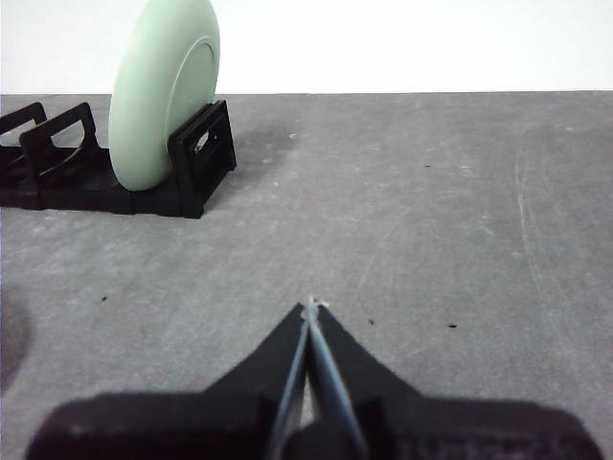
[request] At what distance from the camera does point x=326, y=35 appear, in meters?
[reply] 0.685 m
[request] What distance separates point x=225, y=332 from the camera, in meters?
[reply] 0.285 m
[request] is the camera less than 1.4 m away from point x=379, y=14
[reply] Yes
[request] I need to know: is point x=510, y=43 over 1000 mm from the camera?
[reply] No
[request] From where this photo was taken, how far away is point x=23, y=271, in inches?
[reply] 13.8 in
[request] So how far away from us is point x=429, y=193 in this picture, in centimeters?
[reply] 42.6 cm
